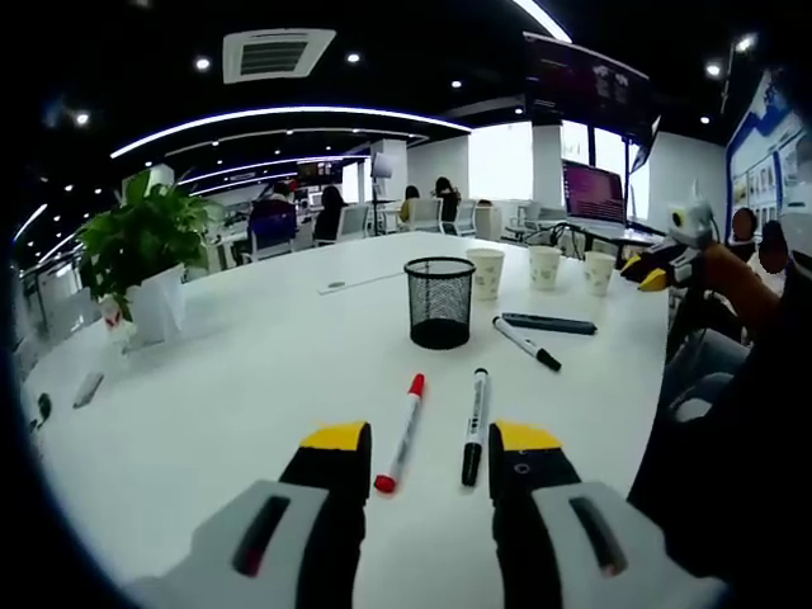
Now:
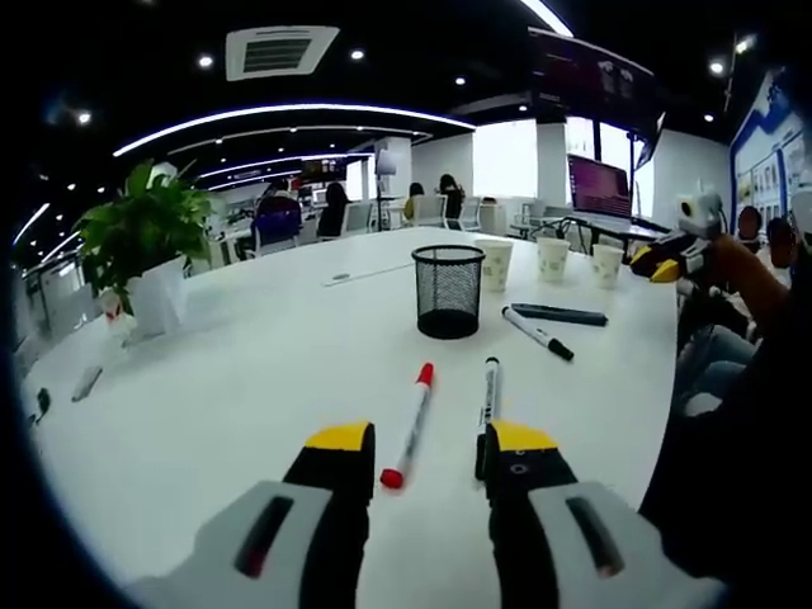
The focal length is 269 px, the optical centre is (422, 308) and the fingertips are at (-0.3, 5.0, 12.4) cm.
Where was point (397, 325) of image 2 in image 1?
[391, 333]
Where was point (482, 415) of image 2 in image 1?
[470, 425]
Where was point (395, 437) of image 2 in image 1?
[387, 444]
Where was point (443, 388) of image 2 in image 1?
[434, 398]
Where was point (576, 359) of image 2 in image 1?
[563, 370]
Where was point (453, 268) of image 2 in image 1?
[444, 281]
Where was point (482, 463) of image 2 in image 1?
[468, 471]
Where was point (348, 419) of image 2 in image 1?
[344, 420]
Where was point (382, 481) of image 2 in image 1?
[376, 486]
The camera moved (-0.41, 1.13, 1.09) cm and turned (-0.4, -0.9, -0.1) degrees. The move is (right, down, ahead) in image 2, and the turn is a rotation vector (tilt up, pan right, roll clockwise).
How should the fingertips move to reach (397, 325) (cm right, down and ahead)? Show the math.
Same point in image 1: (391, 333)
Lens distortion: small
Without the rotation = (391, 333) rotated by (0.4, 0.9, 0.1) degrees = (395, 331)
Shift in y = 331 − 325 = 6 px, too small to triangulate
Depth ≈ 36.2 cm
Right of the camera = (x − centre x) × depth / focal length = (397 − 422) × 36.2 / 269 = -3.4 cm
Down from the camera = (y − centre y) × depth / focal length = (325 − 308) × 36.2 / 269 = 2.3 cm
Offset = (right, down, depth) − fingertips = (-3.4, 2.3, 36.2) − (-0.3, 5.0, 12.4) = (-3.1, -2.7, 23.8) cm
If I closed now, would that point be between the fingertips? no
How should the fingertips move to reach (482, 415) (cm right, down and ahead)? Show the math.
Same point in image 1: (470, 425)
Lens distortion: small
Without the rotation = (470, 425) rotated by (0.4, 0.9, 0.1) degrees = (474, 423)
Shift in x = 474 − 482 = -8 px, too small to triangulate
Depth ≈ 19.3 cm
Right of the camera ≈ 4.7 cm
Down from the camera ≈ 8.3 cm
Offset = (right, down, depth) − fingertips = (4.7, 8.3, 19.3) − (-0.3, 5.0, 12.4) = (5.0, 3.3, 6.9) cm
If I closed now, would that point be between the fingertips? no
